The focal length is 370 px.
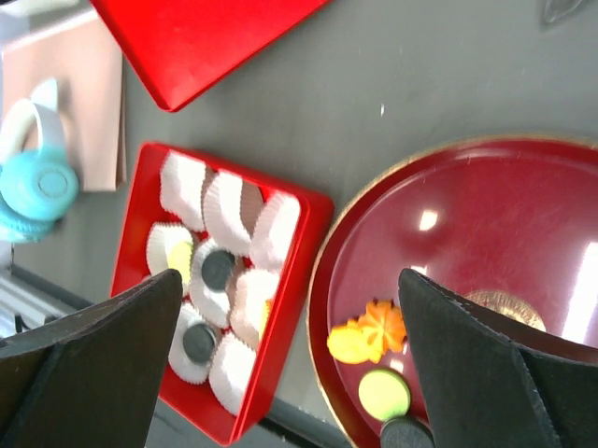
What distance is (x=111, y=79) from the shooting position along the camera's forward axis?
47.3 centimetres

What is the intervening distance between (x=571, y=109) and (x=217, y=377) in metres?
0.40

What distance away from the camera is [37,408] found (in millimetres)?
66

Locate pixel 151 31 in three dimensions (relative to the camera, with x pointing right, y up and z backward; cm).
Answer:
(-14.3, 19.1, -35.3)

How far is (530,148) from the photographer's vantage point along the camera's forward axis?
25.8 centimetres

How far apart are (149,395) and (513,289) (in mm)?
265

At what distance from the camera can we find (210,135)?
0.41 meters

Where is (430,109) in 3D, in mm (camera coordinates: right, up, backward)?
(110, 98, -304)

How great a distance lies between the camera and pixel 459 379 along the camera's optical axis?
0.318 ft

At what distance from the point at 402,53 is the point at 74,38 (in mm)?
464

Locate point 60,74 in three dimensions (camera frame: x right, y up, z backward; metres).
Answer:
(-0.347, 0.222, -0.525)

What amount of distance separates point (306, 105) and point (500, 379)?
1.049 feet

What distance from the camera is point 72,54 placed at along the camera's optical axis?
0.51 m

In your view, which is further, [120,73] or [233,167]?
[120,73]

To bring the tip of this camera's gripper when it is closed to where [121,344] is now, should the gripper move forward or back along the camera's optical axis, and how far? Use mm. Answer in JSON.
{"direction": "back", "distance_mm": 52}

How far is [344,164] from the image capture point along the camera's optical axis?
0.34 m

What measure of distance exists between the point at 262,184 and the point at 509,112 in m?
0.20

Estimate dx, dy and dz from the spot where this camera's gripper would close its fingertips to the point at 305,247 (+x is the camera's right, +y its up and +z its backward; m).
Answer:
(0.009, 0.003, -0.162)

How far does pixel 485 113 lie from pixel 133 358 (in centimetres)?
29.4

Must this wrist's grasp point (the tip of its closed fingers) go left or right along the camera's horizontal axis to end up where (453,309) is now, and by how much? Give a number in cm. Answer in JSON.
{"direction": "right", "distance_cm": 4.7}

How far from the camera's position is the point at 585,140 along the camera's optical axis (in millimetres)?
257

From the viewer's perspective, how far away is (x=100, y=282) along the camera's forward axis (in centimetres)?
51.6

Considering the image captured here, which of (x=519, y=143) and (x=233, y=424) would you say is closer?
(x=519, y=143)

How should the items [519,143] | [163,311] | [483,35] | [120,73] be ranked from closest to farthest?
1. [163,311]
2. [519,143]
3. [483,35]
4. [120,73]

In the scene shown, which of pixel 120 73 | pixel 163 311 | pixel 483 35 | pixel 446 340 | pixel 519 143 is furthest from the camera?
pixel 120 73

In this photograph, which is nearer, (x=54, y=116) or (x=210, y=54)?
(x=210, y=54)

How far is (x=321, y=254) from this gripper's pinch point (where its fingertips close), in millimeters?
178
